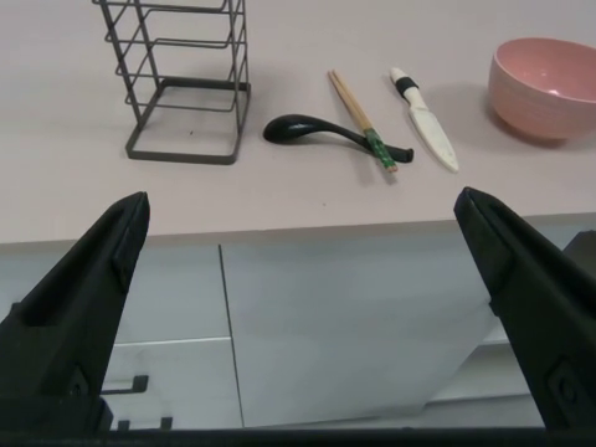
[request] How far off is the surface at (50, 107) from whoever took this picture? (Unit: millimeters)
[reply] About 482 millimeters
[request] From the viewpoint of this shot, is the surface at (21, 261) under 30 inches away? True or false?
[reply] True
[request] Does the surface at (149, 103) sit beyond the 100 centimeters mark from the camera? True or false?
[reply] False
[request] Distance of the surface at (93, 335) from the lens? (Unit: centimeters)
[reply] About 8.7 centimeters
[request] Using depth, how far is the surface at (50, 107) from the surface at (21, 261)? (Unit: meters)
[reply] About 0.215 meters
